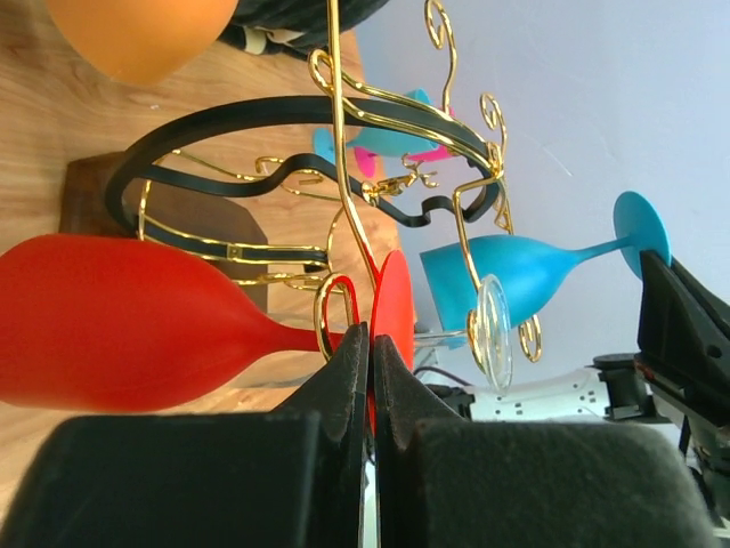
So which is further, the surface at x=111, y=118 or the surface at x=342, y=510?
the surface at x=111, y=118
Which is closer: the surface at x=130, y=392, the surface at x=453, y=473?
the surface at x=453, y=473
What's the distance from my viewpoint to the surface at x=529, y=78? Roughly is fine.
roughly 80cm
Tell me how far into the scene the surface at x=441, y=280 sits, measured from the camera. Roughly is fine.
roughly 35cm
